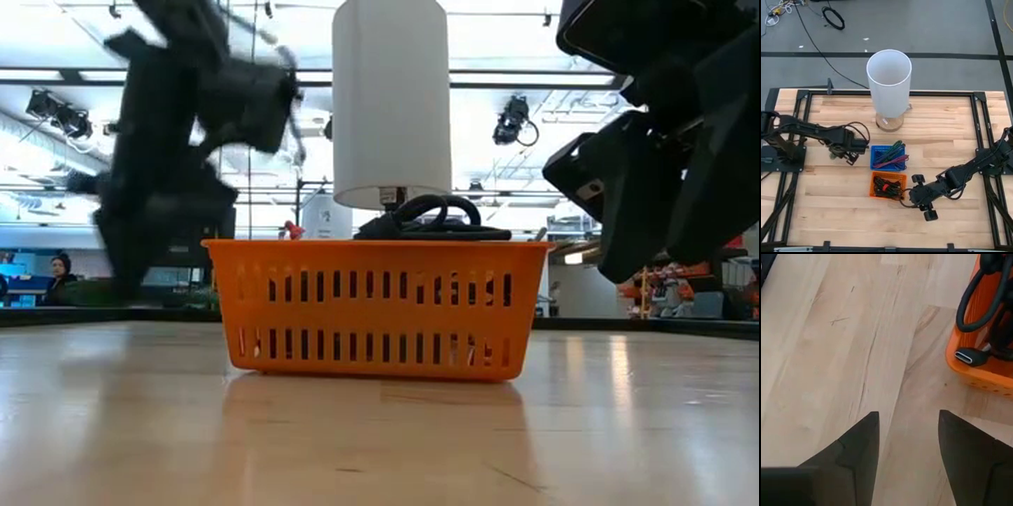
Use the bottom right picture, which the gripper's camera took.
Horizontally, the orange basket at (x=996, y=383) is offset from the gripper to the right.
